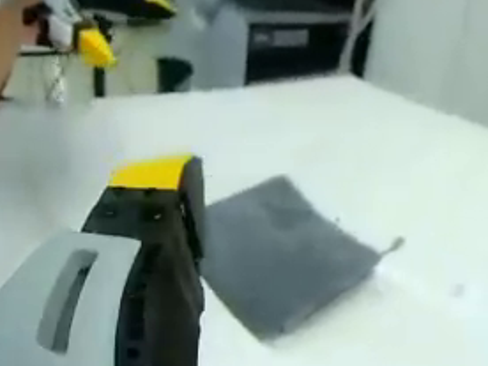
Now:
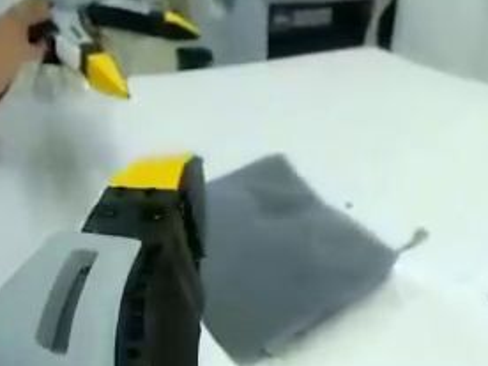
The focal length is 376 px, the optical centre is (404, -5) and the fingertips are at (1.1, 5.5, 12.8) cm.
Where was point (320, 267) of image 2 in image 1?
[312, 264]
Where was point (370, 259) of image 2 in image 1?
[357, 260]
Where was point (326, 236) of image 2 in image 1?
[317, 241]
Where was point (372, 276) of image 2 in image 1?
[358, 274]
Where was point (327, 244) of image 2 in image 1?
[319, 248]
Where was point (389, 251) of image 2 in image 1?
[374, 254]
